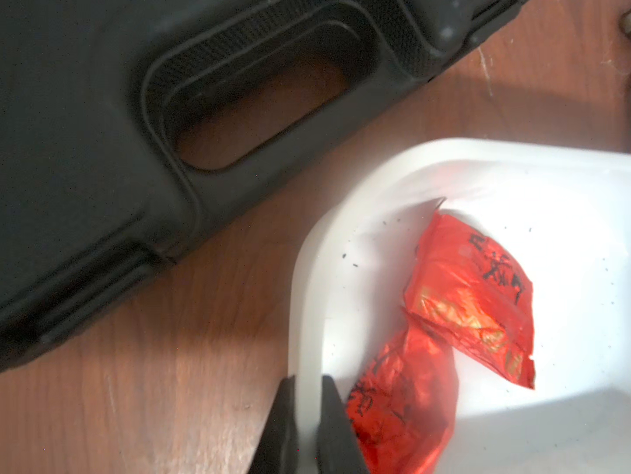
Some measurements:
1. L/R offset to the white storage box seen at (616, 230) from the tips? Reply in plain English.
With respect to the gripper tips, the lateral displacement of the white storage box seen at (616, 230) is 19.7 centimeters to the right.
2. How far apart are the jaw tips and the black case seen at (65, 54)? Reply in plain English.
From the fingertips, the distance to the black case seen at (65, 54) comes to 10.8 centimeters.
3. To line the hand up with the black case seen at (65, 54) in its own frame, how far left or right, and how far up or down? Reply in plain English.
The in-plane displacement from the gripper axis to the black case seen at (65, 54) amounts to 5.8 centimeters to the left and 8.9 centimeters up.
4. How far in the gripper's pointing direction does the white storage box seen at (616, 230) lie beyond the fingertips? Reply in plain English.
The axial distance from the jaws to the white storage box seen at (616, 230) is 10.2 centimeters.
